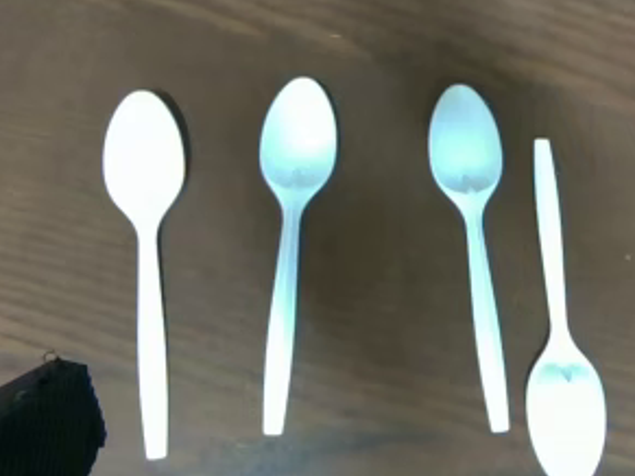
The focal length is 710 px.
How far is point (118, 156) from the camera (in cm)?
34.1
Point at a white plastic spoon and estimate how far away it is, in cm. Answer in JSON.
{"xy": [145, 156], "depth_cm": 34.1}
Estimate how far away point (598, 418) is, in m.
0.323
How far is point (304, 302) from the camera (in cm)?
33.2
